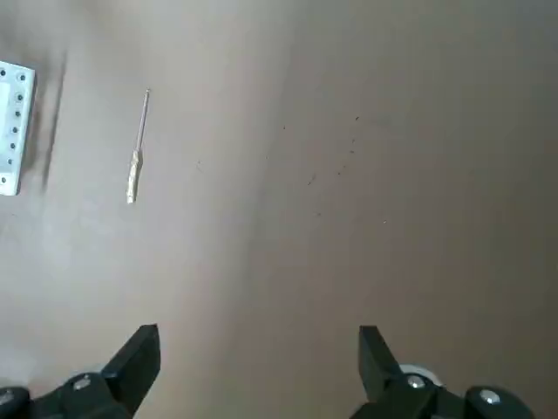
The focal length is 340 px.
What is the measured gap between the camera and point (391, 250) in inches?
23.04

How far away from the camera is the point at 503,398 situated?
0.09 meters

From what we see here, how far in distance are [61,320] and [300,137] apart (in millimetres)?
547

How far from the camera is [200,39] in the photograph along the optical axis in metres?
0.56

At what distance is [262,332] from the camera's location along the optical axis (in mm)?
607

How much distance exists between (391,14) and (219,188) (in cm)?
40.4

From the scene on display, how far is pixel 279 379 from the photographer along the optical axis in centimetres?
61.4

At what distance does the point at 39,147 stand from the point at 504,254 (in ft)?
2.73

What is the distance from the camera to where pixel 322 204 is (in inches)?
22.90

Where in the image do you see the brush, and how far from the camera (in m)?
(138, 161), 0.583 m

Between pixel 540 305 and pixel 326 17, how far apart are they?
0.61m

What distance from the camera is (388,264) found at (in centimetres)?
58.8

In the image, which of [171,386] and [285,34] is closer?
[285,34]

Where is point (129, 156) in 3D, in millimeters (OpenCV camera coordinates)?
(-261, -94, 583)

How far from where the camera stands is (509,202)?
57.2cm

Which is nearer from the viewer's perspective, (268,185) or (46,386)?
(268,185)

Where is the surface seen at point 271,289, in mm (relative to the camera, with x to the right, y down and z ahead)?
(-15, 139, 599)
